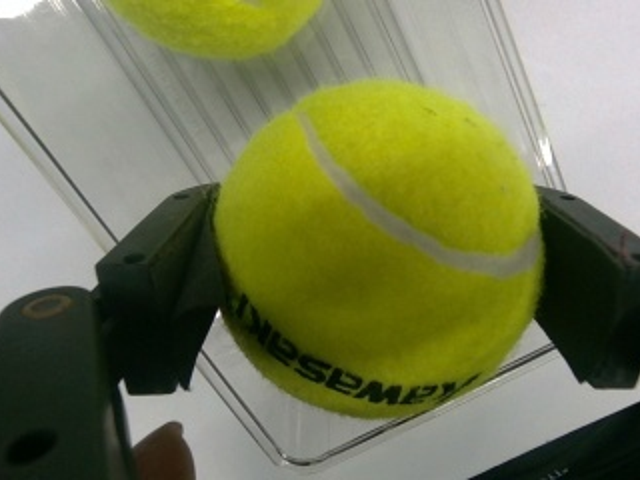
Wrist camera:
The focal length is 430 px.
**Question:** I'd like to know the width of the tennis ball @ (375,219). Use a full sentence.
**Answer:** The breadth of the tennis ball @ (375,219) is about 0.063 m.

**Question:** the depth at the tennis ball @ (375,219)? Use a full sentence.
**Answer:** The range from the camera to the tennis ball @ (375,219) is 0.075 m.

